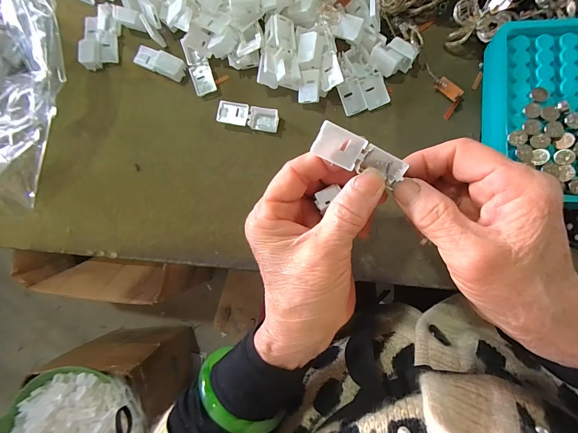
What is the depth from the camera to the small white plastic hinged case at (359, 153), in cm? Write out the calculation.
Edge pixels: (316, 137), (403, 180)
Actual size across the view ≈ 5.5 cm
Size in the image = √((403 - 316)² + (180 - 137)²) = 97 px
Focal length ≈ 300 px
Depth = focal length × actual size / size in the image = 300 × 5.5 / 97 = 17.0 cm
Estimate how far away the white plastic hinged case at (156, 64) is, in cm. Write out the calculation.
Edge pixels: (136, 52), (185, 73)
Actual size across the view ≈ 5.1 cm
Size in the image = √((185 - 136)² + (73 - 52)²) = 53 px
Depth = focal length × actual size / size in the image = 300 × 5.1 / 53 = 28.9 cm
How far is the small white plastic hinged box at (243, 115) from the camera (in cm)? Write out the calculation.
Edge pixels: (216, 111), (279, 122)
Actual size across the view ≈ 5.8 cm
Size in the image = √((279 - 216)² + (122 - 111)²) = 64 px
Depth = focal length × actual size / size in the image = 300 × 5.8 / 64 = 27.2 cm
